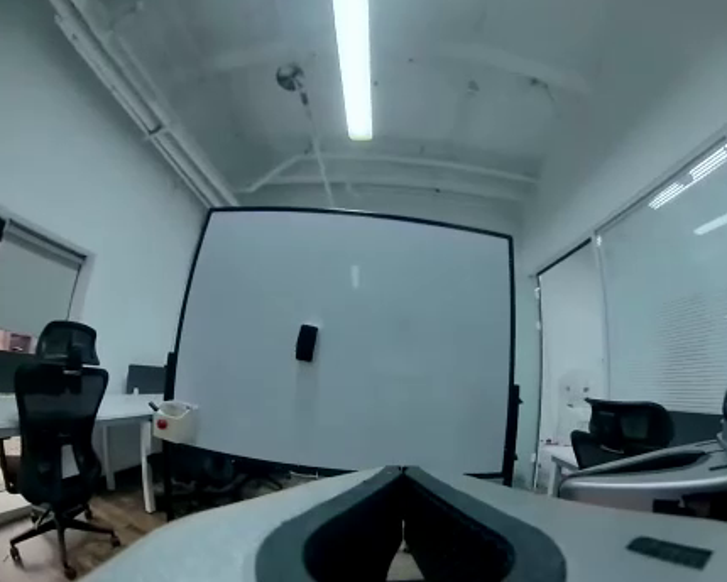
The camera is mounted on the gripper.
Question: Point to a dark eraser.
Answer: (308, 342)

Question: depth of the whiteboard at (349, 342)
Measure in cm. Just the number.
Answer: 78

